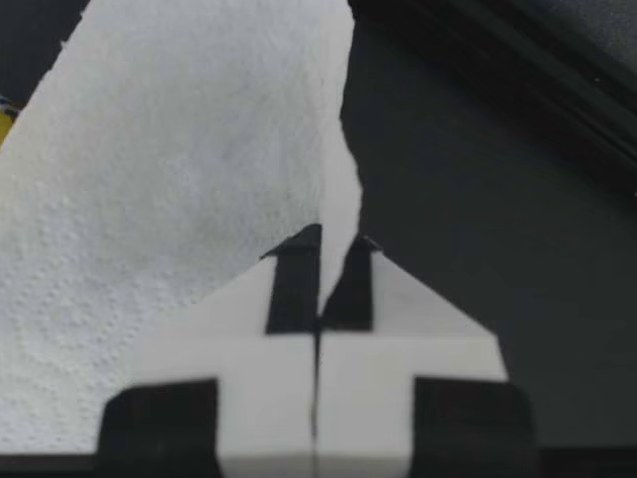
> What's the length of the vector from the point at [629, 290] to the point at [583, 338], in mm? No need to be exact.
27
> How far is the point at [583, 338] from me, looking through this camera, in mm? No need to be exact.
229
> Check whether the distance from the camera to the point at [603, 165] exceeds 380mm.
no
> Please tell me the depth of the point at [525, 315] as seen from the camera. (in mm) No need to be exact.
227
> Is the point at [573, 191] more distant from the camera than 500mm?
no
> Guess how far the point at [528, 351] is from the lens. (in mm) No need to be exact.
224
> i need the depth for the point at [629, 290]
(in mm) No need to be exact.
237
